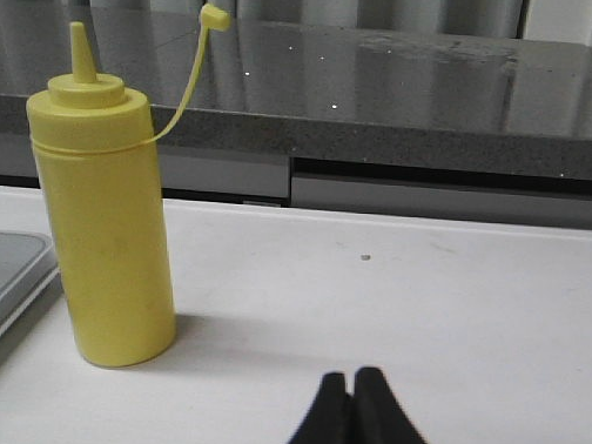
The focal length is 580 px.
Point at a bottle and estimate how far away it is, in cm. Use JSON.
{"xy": [92, 128], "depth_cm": 29.2}
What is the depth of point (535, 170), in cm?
55.1
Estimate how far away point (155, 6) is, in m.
1.091
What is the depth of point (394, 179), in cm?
59.4
